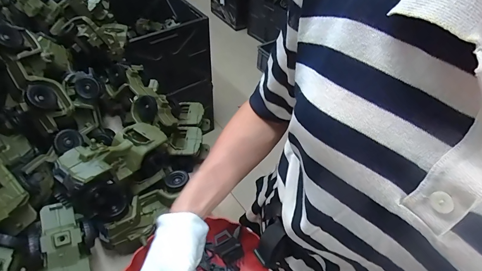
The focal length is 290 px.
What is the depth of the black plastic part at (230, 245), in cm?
49.0
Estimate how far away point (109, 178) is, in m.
0.451
